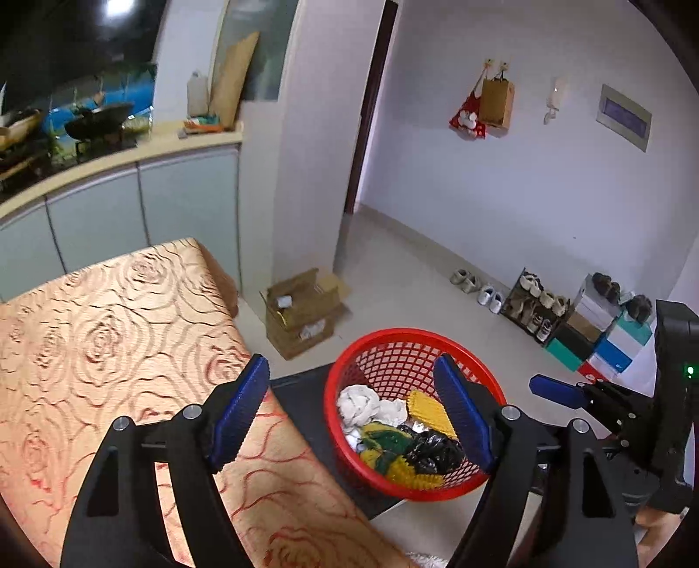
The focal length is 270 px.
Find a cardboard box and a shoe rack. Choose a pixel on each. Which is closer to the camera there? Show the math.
Cardboard box: at (302, 310), depth ≈ 95.5 cm
Shoe rack: at (533, 306), depth ≈ 135.3 cm
Compare the depths: 95.5 < 135.3
Closer: cardboard box
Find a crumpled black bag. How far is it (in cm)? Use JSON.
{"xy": [433, 452], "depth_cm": 23.7}
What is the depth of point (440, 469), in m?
0.227
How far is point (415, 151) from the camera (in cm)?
179.6
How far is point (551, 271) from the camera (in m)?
1.367
